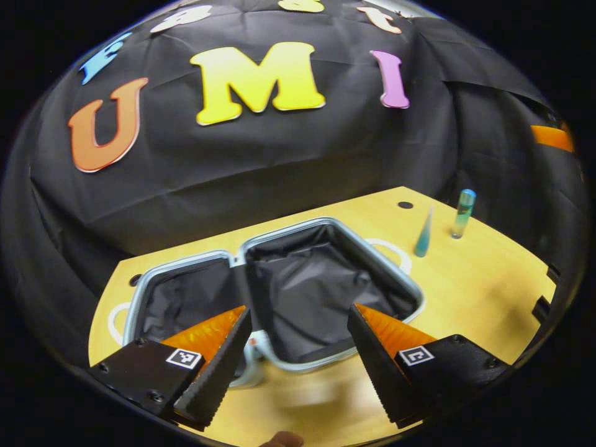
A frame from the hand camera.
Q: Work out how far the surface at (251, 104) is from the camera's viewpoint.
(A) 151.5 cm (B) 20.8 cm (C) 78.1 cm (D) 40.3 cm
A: D
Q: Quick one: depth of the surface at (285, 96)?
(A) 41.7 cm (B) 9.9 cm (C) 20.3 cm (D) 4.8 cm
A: A
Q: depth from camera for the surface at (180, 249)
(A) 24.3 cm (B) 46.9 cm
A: B
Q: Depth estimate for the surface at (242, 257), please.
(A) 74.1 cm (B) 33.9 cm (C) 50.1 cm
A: B
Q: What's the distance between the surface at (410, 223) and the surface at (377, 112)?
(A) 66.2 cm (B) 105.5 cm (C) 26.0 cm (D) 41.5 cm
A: D
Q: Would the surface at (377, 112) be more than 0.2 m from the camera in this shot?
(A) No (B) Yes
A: B
